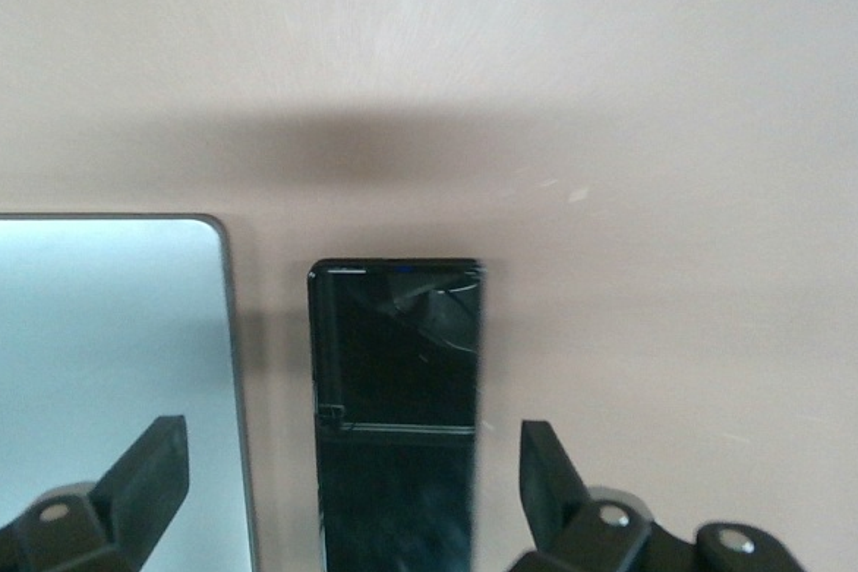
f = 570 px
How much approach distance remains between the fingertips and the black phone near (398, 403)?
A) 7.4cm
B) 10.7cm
A)
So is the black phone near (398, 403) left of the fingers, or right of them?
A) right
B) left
A)
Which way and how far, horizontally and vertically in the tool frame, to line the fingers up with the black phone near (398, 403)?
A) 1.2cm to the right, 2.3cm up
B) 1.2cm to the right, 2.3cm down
B)
